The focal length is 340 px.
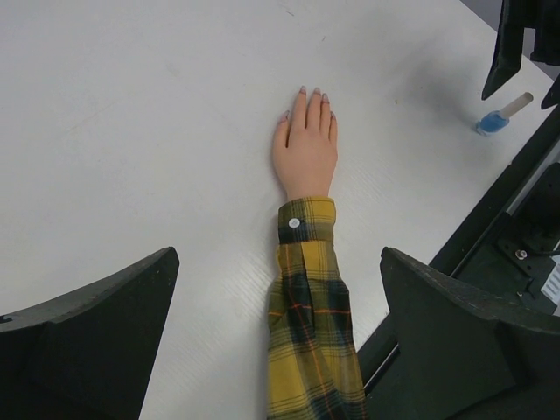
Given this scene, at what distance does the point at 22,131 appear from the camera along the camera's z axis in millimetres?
418

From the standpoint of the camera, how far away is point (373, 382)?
0.40 metres

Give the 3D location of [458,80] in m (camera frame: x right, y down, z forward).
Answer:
(0.291, -0.222, 0.562)

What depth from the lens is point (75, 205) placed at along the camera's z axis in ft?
1.32

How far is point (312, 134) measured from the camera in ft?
1.48

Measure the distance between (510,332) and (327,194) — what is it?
0.37 metres

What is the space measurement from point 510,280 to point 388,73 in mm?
352

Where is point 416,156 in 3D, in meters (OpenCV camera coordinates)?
(0.197, -0.087, 0.504)

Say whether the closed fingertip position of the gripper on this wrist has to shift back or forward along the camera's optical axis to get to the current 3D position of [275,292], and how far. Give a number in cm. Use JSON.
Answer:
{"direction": "forward", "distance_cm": 23.3}

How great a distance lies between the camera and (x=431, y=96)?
54.3cm

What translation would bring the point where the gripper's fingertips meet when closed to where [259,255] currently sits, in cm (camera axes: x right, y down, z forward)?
(-2.6, 3.2, 27.2)

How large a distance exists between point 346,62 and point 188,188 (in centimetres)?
31.7

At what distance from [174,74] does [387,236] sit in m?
0.37

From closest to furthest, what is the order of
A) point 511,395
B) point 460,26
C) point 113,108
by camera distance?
point 511,395 < point 113,108 < point 460,26

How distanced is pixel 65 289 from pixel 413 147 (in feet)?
1.60

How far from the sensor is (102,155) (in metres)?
0.43

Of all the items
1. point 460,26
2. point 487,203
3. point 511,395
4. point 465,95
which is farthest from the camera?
point 460,26

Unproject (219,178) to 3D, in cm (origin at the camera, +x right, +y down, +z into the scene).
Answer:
(-8.1, -4.7, 44.2)

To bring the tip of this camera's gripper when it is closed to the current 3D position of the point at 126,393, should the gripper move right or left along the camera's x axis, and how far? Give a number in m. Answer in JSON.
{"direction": "left", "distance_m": 0.045}

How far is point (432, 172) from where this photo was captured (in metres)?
0.50

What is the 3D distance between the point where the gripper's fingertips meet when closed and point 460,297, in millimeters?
77

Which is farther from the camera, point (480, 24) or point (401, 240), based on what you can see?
point (480, 24)

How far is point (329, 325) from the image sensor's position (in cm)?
36.9

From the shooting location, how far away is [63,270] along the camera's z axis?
379 mm

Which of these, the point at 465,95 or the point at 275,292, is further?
the point at 465,95

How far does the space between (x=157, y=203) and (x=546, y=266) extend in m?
0.54

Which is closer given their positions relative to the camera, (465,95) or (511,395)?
(511,395)
